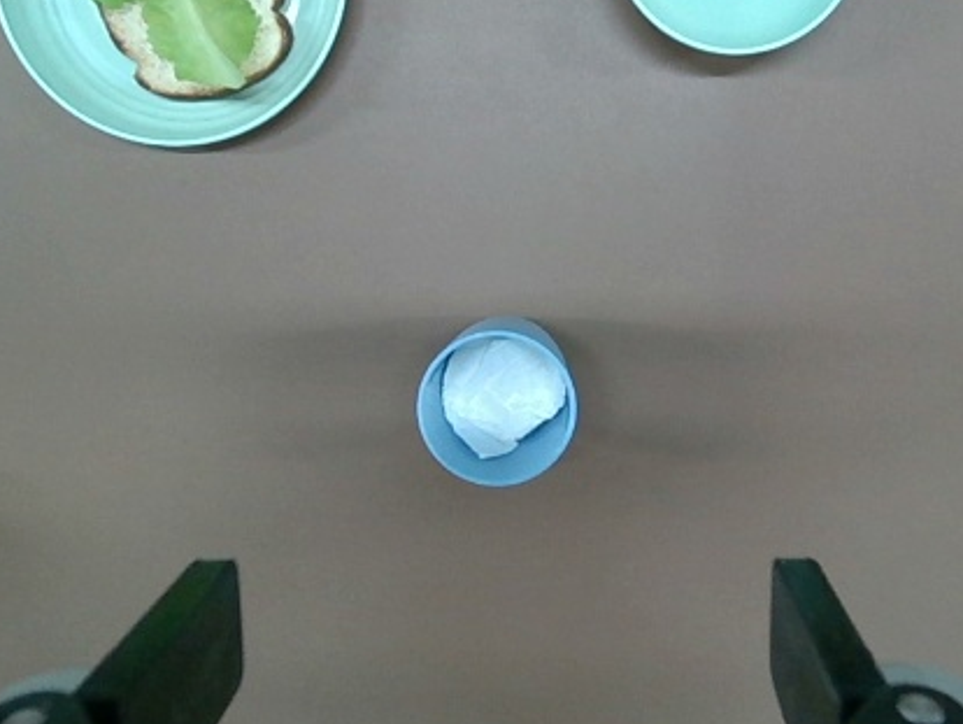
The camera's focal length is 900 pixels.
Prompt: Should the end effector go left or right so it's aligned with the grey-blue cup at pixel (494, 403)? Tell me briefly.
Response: Left for the grey-blue cup at pixel (494, 403).

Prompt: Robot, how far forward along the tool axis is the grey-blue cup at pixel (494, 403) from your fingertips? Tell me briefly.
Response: 33.0 cm from the fingertips.

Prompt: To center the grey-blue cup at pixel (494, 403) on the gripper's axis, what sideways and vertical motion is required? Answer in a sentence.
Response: You'd move 3.0 cm to the left and 5.8 cm down.

